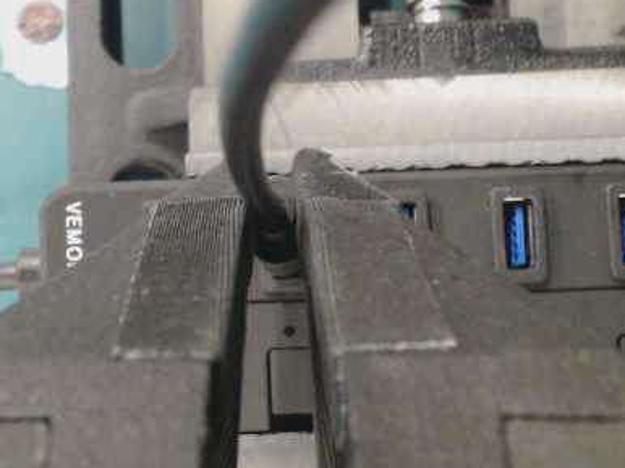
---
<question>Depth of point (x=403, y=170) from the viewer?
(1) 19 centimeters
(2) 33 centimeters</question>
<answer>1</answer>
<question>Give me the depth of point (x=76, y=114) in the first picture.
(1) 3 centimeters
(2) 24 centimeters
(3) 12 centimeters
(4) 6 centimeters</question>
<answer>2</answer>
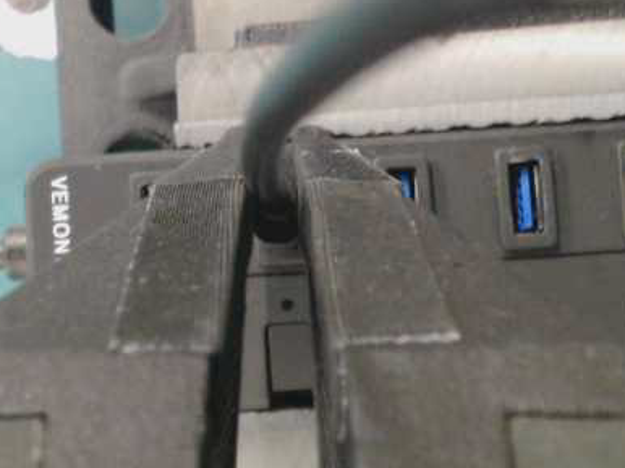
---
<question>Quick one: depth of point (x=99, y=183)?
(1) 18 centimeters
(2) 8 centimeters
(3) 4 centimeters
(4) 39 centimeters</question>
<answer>1</answer>
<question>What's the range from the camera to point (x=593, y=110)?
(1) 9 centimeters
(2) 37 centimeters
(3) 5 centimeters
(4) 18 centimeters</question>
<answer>4</answer>
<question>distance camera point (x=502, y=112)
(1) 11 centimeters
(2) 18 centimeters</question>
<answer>2</answer>
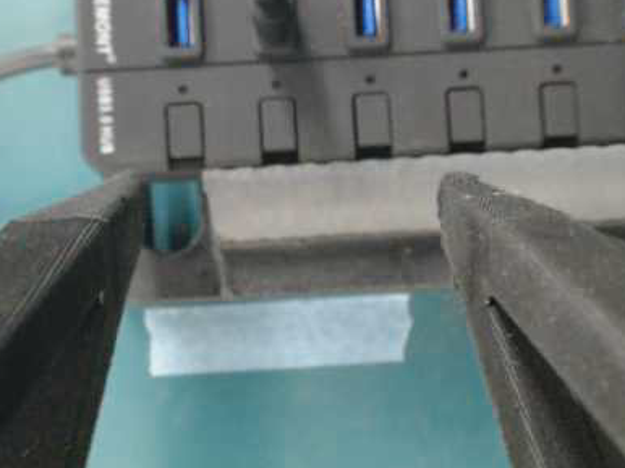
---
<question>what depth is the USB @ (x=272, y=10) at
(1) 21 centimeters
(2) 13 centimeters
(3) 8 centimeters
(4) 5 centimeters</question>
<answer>1</answer>
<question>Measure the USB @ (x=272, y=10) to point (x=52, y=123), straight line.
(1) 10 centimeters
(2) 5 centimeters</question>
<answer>1</answer>
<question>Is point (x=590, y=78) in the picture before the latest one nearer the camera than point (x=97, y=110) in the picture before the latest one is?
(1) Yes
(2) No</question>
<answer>1</answer>
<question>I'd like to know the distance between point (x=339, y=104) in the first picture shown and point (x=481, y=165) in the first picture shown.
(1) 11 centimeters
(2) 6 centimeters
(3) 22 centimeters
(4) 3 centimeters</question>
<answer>4</answer>
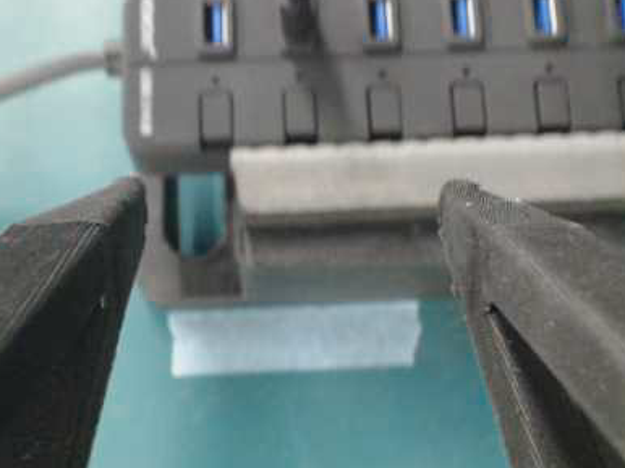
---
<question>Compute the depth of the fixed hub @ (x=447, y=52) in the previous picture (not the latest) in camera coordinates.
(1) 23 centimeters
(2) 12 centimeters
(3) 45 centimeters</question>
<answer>1</answer>
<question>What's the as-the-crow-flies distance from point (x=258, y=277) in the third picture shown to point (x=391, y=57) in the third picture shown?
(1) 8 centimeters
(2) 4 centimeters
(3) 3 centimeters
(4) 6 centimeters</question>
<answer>4</answer>
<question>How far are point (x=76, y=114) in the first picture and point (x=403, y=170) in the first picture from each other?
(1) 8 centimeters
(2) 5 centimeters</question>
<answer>1</answer>
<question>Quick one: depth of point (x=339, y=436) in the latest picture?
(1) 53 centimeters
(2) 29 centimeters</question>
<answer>2</answer>
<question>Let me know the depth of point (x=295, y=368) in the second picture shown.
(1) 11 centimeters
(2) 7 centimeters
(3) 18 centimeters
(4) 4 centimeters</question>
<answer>3</answer>
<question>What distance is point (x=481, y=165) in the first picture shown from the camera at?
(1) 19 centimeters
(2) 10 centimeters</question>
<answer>1</answer>
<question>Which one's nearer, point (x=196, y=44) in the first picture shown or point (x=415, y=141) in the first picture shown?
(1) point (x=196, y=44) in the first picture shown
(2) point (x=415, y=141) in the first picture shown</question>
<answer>2</answer>
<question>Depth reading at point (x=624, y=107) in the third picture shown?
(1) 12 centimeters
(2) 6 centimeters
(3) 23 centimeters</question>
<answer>3</answer>
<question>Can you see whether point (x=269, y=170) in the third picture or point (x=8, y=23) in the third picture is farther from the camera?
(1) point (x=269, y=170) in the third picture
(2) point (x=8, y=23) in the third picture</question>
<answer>2</answer>
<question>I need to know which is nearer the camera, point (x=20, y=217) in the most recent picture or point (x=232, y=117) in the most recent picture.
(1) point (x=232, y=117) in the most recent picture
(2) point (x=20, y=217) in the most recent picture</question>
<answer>1</answer>
